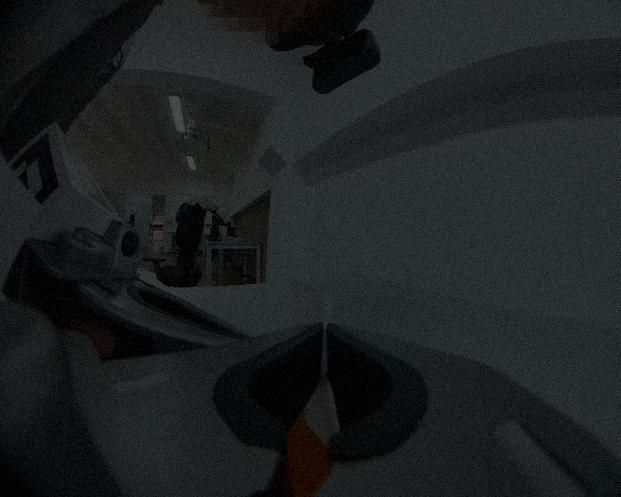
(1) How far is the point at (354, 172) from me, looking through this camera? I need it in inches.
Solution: I'd say 36.7 inches.
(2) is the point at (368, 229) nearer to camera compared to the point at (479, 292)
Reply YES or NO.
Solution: NO
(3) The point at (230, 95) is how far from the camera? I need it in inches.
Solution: Roughly 47.4 inches.
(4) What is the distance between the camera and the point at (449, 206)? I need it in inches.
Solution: I'd say 19.6 inches.
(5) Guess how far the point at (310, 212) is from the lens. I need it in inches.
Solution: I'd estimate 54.1 inches.
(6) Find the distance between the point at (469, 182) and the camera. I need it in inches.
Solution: Somewhere near 16.8 inches.
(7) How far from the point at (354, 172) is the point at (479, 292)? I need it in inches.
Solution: Roughly 33.4 inches.
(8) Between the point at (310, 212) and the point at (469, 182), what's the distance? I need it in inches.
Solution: About 43.1 inches, straight-line.
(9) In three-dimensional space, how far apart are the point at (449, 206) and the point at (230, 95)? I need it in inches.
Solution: Around 73.7 inches.
